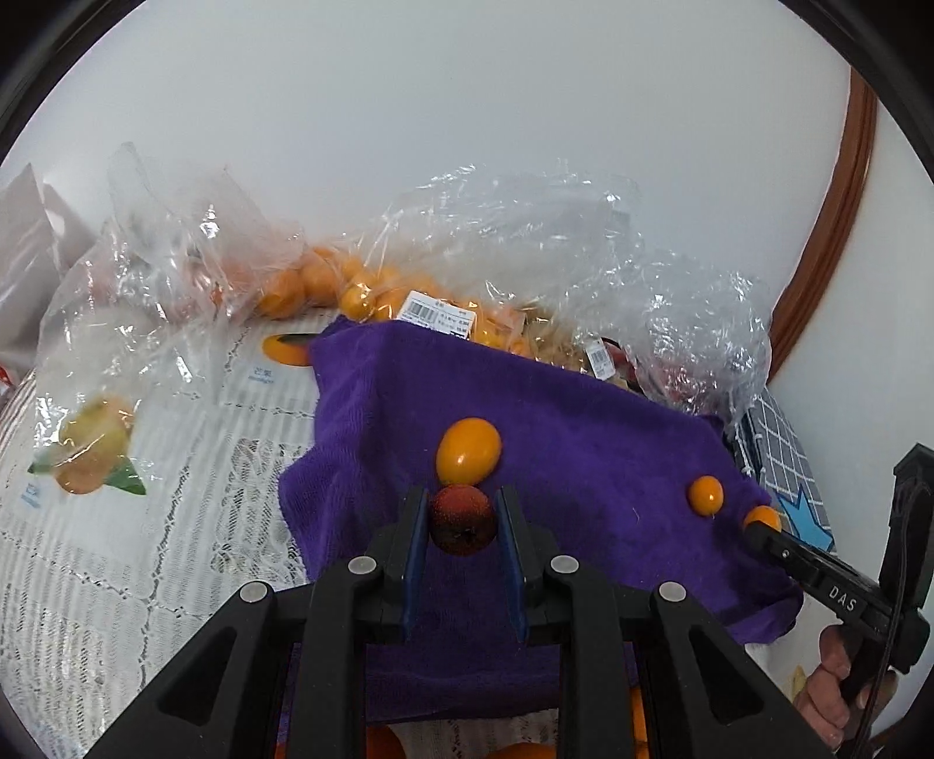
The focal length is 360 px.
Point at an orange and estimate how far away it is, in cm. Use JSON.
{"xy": [705, 494], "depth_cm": 23.8}
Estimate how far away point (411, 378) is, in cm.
22.1
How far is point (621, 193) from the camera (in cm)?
22.8
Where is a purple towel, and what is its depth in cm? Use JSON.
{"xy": [601, 465], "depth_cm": 25.0}
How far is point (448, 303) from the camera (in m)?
0.286
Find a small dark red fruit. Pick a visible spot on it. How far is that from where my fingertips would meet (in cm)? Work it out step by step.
Where the fingertips would meet: at (462, 497), depth ≈ 13.1 cm
Small dark red fruit: at (462, 523), depth ≈ 10.8 cm
Ahead = object depth - fingertip depth = 10.8 - 13.1 = -2.3 cm
Right of the fingertips ≈ 0.0 cm
Down from the fingertips ≈ 0.3 cm
Total distance = √(ahead² + right² + down²) = √((-2.3)² + 0.0² + 0.3²) = 2.3 cm
